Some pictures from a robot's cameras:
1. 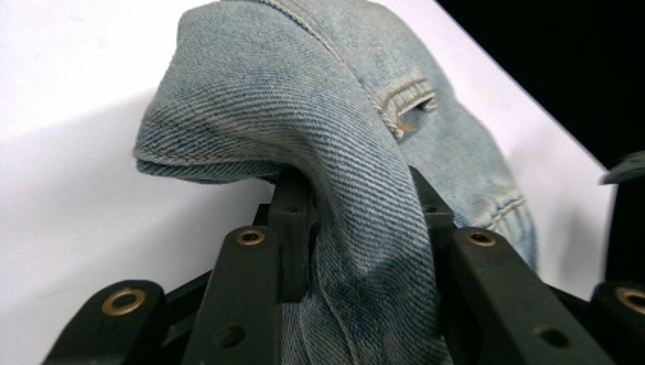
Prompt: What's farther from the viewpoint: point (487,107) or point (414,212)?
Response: point (487,107)

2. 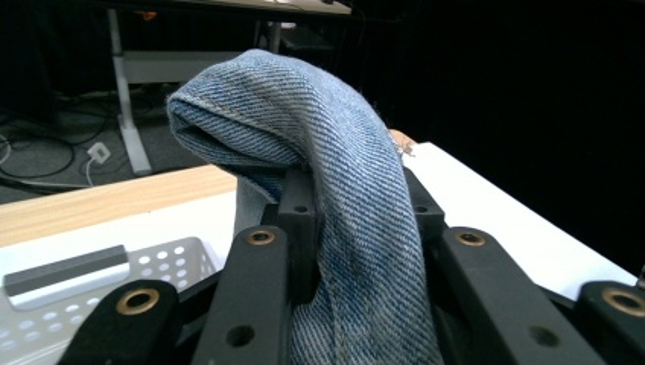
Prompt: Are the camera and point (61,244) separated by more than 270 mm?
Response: yes

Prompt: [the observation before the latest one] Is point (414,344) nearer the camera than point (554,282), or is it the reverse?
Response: point (414,344)

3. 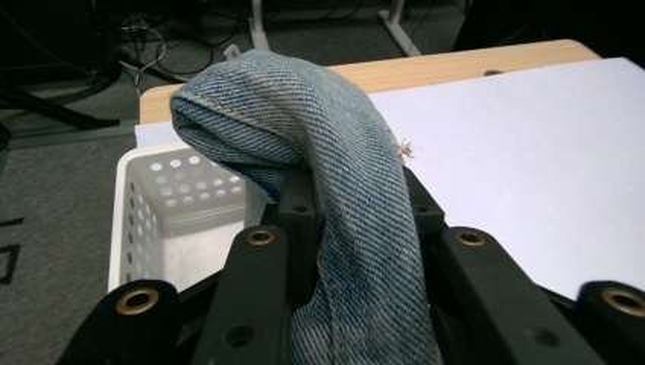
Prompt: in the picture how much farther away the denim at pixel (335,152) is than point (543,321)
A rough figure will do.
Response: 27 mm

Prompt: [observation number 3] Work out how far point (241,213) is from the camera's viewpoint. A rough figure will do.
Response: 327 mm

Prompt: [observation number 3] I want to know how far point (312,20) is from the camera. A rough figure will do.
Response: 1970 mm

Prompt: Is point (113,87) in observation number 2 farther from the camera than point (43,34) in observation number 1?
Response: yes

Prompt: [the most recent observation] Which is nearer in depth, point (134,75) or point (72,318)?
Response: point (72,318)

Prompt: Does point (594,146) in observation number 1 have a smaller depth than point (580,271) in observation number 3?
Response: no

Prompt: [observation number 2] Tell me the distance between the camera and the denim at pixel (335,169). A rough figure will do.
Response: 79 mm

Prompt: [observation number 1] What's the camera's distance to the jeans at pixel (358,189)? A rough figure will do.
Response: 77 mm

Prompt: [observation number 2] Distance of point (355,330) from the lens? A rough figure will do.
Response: 76 mm

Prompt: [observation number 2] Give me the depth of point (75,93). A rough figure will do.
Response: 1873 mm

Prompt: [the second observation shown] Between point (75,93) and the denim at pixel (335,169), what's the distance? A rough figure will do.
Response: 2344 mm

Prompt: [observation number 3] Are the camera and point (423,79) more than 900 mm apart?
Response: no

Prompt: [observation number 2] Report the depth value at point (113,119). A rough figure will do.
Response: 1854 mm

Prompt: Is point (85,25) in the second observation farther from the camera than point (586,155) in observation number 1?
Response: yes

